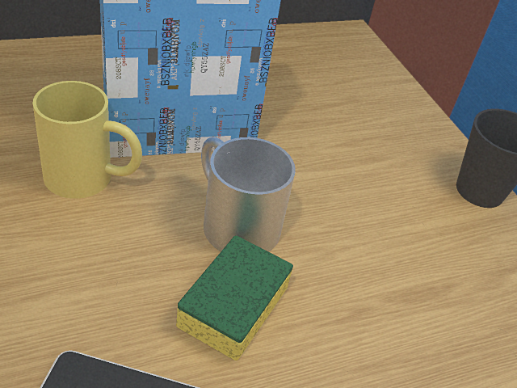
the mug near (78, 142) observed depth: 58.0 cm
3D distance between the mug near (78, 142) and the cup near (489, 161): 41.5 cm
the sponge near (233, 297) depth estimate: 52.5 cm
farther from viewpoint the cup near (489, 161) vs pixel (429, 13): pixel (429, 13)
